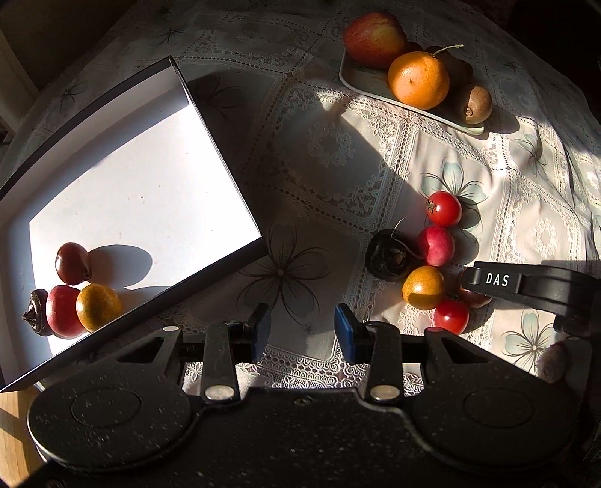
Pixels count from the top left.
Q: What is the Euclidean distance between the white box at (169, 181) and the yellow-orange fruit at (423, 287)? Answer in centimeters.
A: It's about 22.1 centimeters.
Q: From this vantage point, how far off is pixel (496, 133)? Answer in centimeters.
A: That's 26.8 centimeters.
Q: In this picture, how far from the camera is the yellow-orange fruit at (423, 287)? Answer in centimeters.
A: Estimated at 20.4 centimeters.
